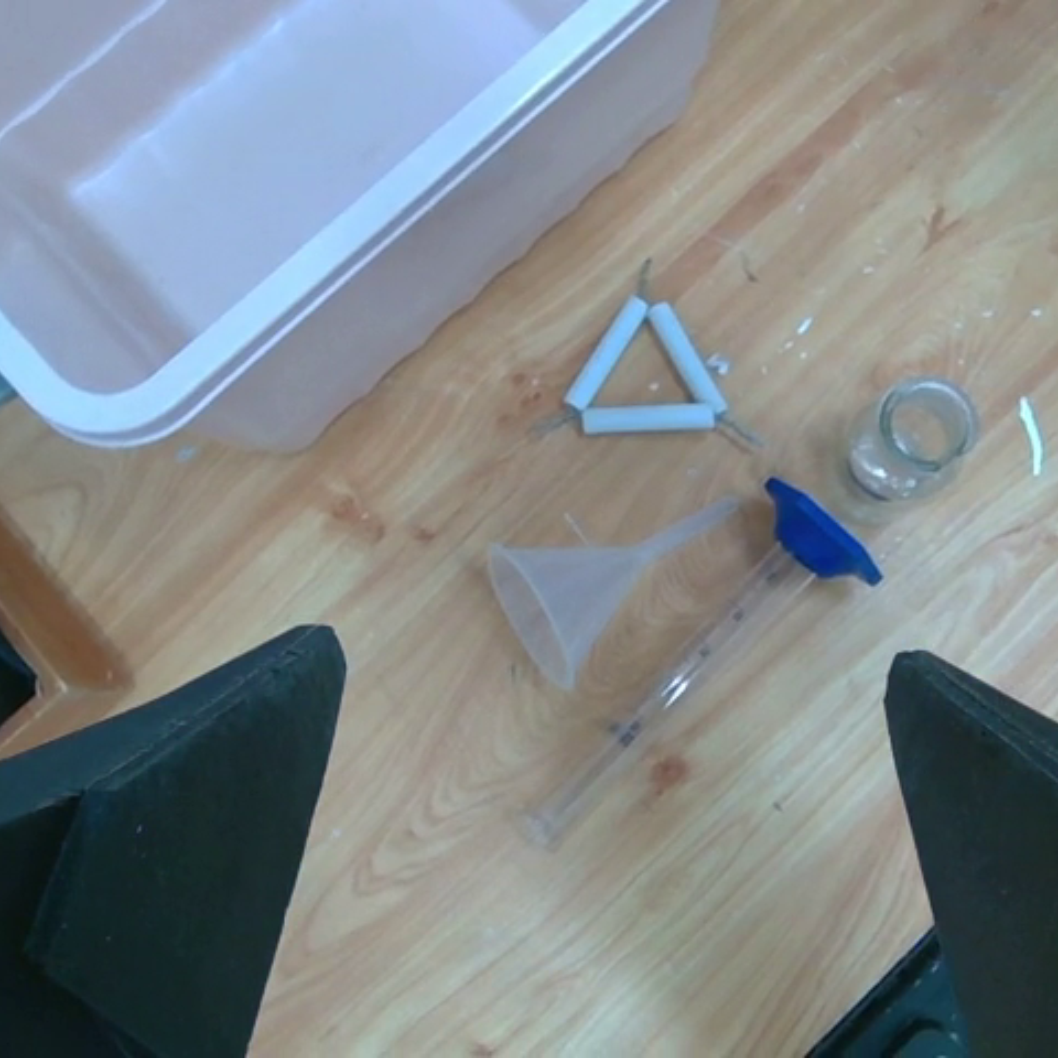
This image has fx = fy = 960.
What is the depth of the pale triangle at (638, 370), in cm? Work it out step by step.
Actual span: about 5.9 cm
Opposite edges: (571, 411), (690, 340)
Span in the image = sqrt((690 - 571)^2 + (411 - 340)^2) = 139 px
Distance = focal length * actual span / span in the image = 960 * 5.9 / 139 = 40.7 cm
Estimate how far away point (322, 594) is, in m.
0.401
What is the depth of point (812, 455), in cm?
40.4
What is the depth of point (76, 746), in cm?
9.6
